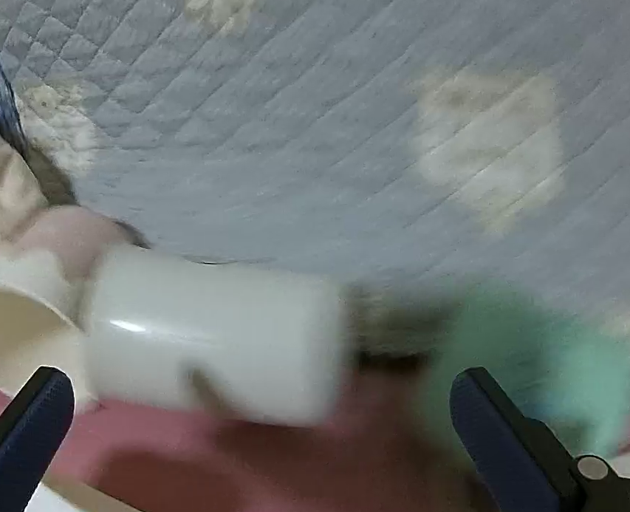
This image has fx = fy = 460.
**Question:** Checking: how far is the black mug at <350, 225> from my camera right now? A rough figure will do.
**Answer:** Not in frame

**Question:** Say the depth of the cream mug at <15, 323>. A rough figure will do.
**Answer:** Approximately 0.18 m

**Question:** If I'm looking through this camera, how far away is the white cup at <211, 335>? A rough figure will do.
**Answer:** Approximately 0.17 m

**Question:** Camera distance of pixel <416, 162>? A rough figure will do.
**Answer:** Approximately 0.24 m

**Question:** Between pixel <150, 380> and pixel <295, 437>, which is nearer the lens?
**Answer:** Pixel <150, 380>

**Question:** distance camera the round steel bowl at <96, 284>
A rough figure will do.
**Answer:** Not in frame

